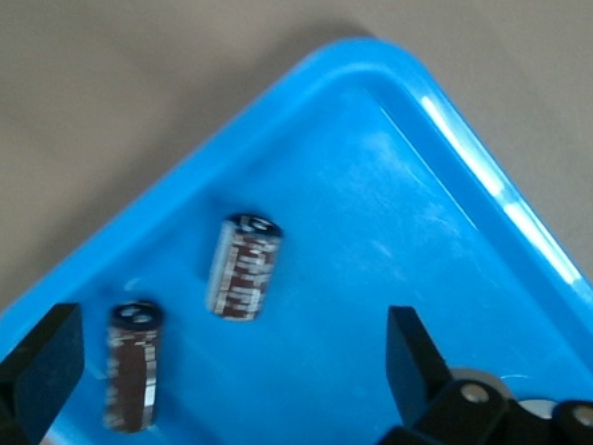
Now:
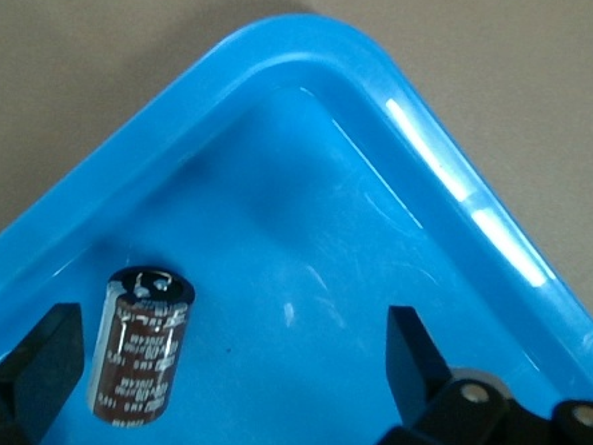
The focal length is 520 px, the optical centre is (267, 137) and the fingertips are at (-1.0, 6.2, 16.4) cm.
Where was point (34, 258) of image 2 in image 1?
[169, 208]
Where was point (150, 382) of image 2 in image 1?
[252, 291]
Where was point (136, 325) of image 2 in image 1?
[245, 249]
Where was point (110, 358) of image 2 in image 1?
[226, 272]
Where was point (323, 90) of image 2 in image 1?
[378, 89]
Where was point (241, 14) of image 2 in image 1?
[320, 35]
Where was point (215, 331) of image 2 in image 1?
[294, 263]
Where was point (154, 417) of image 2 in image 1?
[254, 316]
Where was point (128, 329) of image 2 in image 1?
[240, 251]
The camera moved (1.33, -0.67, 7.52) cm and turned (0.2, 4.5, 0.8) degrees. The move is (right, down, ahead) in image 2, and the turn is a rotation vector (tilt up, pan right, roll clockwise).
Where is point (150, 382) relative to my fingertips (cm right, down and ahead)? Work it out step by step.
In image 1: (252, 291)
Lens distortion: small
Corrected for the turn = (252, 291) rotated by (-0.2, -4.5, -0.8) degrees = (213, 294)
Disparity in y = 294 - 382 = -88 px
Pixels from centre = 294 - 137 = 157 px
Depth = (focal length × move down - pixels from centre × move ahead) / disparity = (520 × (-0.67) - 157 × 7.52) / (-88) = (-348.4 - 1180.64) / (-88) = -1529.04 / (-88) = 17.4 cm
Right of the camera = (x - centre x) × depth / focal length = (150 - 267) × 17.4 / 520 = -3.9 cm
Down from the camera = (y - centre y) × depth / focal length = (382 - 137) × 17.4 / 520 = 8.2 cm
From the fingertips = (right, down, depth) - fingertips = (-3.9, 8.2, 17.4) - (-1.0, 6.2, 16.4) = (-2.9, 2.0, 1.0) cm
Between the fingers? no
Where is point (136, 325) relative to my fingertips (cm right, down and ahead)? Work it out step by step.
In image 1: (245, 249)
Lens distortion: small
Corrected for the turn = (245, 249) rotated by (-0.2, -4.5, -0.8) degrees = (205, 252)
Disparity in y = 252 - 325 = -73 px
Pixels from centre = 252 - 137 = 115 px
Depth = (focal length × move down - pixels from centre × move ahead) / disparity = (520 × (-0.67) - 115 × 7.52) / (-73) = (-348.4 - 864.8) / (-73) = -1213.2 / (-73) = 16.6 cm
Right of the camera = (x - centre x) × depth / focal length = (136 - 267) × 16.6 / 520 = -4.2 cm
Down from the camera = (y - centre y) × depth / focal length = (325 - 137) × 16.6 / 520 = 6.0 cm
From the fingertips = (right, down, depth) - fingertips = (-4.2, 6.0, 16.6) - (-1.0, 6.2, 16.4) = (-3.2, -0.2, 0.2) cm
Between the fingers? maybe
